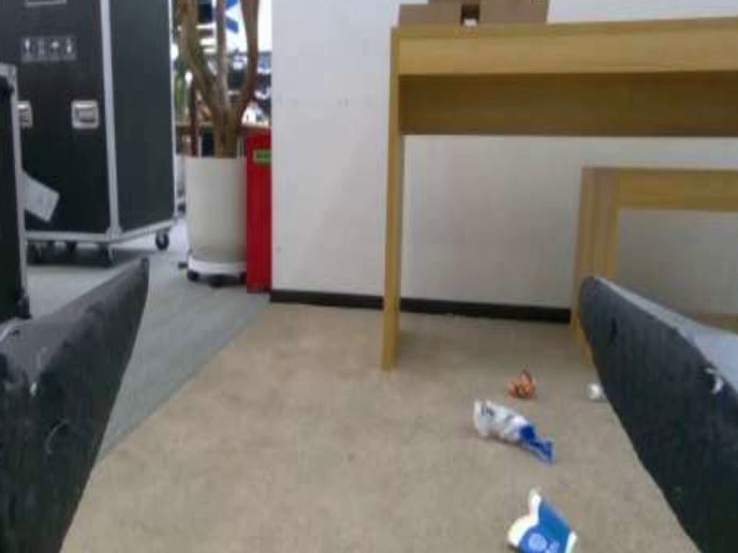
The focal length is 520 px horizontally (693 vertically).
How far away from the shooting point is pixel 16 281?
171.3 centimetres

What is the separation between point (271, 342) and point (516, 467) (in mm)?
917

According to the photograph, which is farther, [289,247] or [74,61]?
[74,61]

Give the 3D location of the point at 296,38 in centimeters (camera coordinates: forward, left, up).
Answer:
(207.0, 28.9, 70.7)

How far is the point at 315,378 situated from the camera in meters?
1.484

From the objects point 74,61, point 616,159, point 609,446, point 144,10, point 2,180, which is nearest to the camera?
point 609,446

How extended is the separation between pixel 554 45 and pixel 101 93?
2.111 metres

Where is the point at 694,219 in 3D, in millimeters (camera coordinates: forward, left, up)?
(1980, -1160, 153)

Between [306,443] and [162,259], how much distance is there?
2.071 m

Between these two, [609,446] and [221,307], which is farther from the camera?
[221,307]

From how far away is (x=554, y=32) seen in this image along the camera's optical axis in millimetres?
1417

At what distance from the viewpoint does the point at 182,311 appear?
203.9cm

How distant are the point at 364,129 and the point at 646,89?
3.129 ft

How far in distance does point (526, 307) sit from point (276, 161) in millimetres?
1083

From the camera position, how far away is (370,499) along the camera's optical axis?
98.4 cm

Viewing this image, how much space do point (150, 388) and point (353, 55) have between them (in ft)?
4.014

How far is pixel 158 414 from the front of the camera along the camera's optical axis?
4.074 feet

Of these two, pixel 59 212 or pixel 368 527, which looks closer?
pixel 368 527

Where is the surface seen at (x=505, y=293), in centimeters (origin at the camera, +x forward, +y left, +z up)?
(209.2, -52.5, -4.9)

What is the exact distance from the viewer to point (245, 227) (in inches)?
95.13

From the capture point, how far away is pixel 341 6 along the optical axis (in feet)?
6.670

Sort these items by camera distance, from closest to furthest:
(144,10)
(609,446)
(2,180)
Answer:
(609,446) → (2,180) → (144,10)

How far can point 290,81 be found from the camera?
6.874 ft
